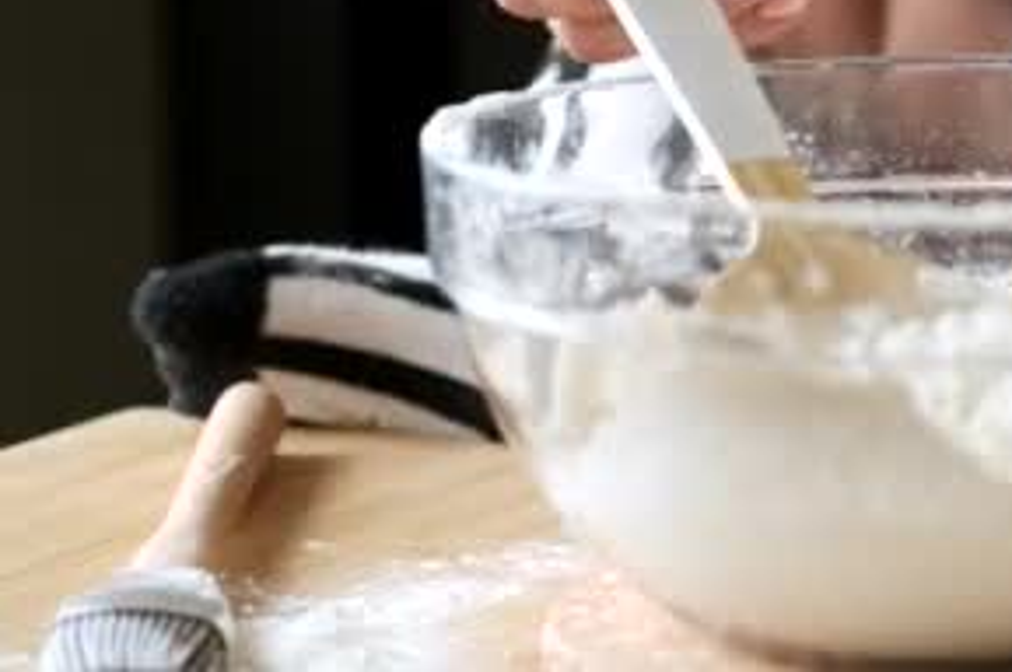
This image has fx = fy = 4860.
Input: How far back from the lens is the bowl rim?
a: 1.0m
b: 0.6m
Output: a
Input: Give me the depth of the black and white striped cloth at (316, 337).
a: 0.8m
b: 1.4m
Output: b
